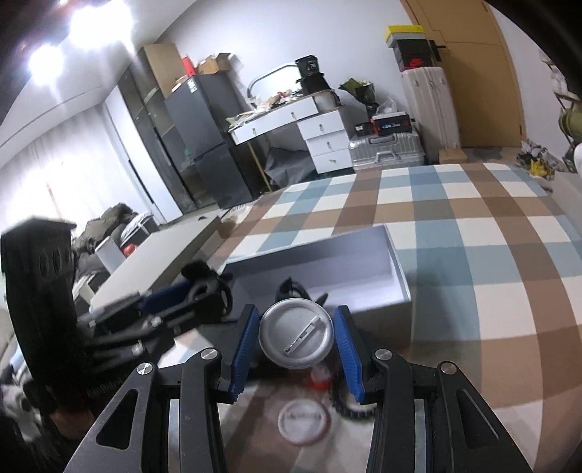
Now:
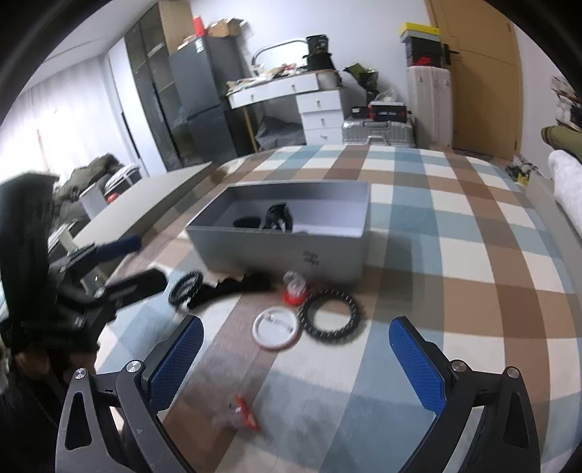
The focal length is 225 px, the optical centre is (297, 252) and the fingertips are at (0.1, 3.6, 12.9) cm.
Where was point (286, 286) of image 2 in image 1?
[309, 369]
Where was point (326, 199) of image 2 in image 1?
[343, 256]
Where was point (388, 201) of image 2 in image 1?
[412, 245]
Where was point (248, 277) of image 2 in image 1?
[262, 368]
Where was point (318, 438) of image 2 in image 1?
out of view
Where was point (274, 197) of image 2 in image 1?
[286, 265]
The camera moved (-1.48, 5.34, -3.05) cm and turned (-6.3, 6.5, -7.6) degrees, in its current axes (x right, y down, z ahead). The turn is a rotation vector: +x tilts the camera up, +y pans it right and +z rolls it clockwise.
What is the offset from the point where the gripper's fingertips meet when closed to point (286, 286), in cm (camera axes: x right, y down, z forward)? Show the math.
Match in image 1: (309, 369)
Lens distortion: too large to triangulate
Depth ≈ 22.0 cm
Right of the camera = (x - centre x) · depth / focal length = (286 - 297) · 22.0 / 225 = -1.1 cm
Down from the camera = (y - centre y) · depth / focal length = (286 - 252) · 22.0 / 225 = 3.3 cm
From the fingertips = (right, down, depth) - fingertips = (-1.1, 3.3, 22.0) - (0.1, 3.6, 12.9) = (-1.2, -0.3, 9.1) cm
Would the fingertips close on that exact spot? no
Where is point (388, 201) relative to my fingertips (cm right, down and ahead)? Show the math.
Match in image 1: (412, 245)
Lens distortion: too large to triangulate
Depth ≈ 30.1 cm
Right of the camera ≈ 13.2 cm
Down from the camera ≈ -7.4 cm
From the fingertips = (right, down, depth) - fingertips = (13.2, -7.4, 30.1) - (0.1, 3.6, 12.9) = (13.1, -11.0, 17.2) cm
Would the fingertips close on that exact spot? no
